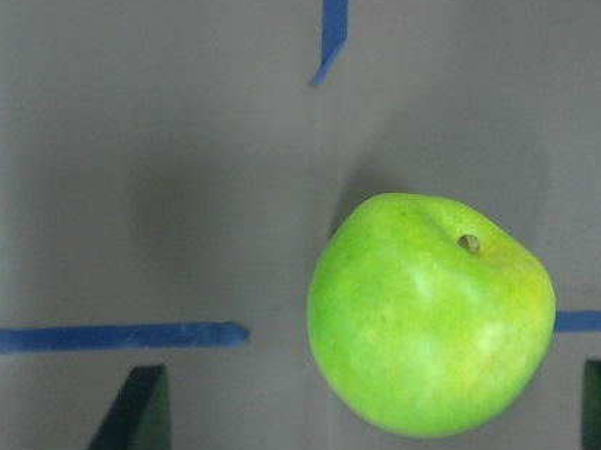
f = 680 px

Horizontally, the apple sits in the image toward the right.
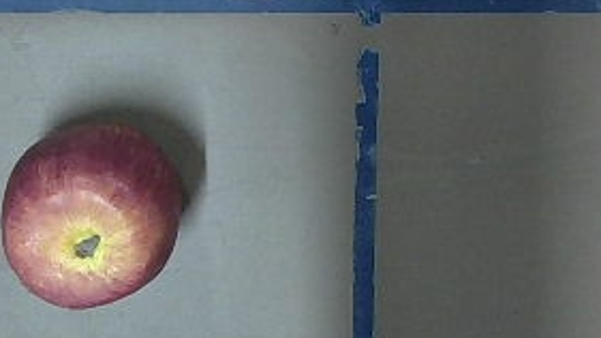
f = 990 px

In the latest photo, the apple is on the left.
